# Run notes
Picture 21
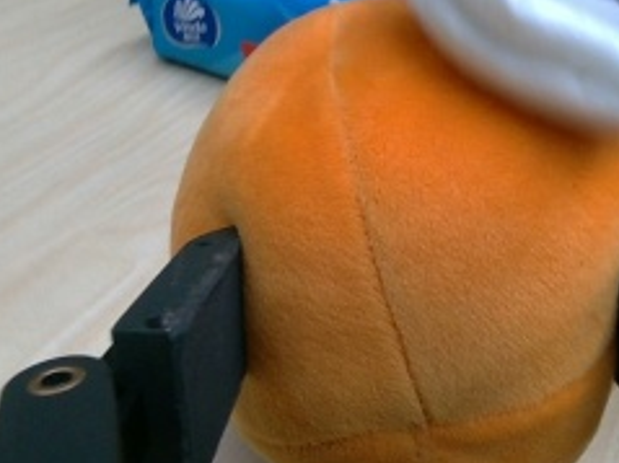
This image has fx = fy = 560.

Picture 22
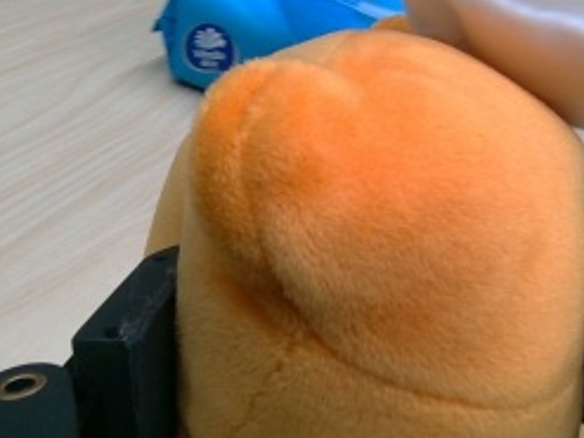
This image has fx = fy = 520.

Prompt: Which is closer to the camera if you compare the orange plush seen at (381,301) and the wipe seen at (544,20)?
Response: The orange plush.

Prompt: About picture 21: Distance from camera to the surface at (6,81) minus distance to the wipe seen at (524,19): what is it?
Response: 23.6 centimetres.

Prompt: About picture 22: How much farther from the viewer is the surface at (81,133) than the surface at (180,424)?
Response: 20.3 centimetres.

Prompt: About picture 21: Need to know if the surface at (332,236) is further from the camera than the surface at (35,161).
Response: Nope.

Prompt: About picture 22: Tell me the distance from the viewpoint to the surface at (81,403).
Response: 6.6 centimetres.

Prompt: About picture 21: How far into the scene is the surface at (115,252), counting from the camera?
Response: 22.1 centimetres.

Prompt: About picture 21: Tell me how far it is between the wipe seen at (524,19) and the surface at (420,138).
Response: 2.0 centimetres.

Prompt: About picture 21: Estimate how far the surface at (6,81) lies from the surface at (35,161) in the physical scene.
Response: 7.4 centimetres.

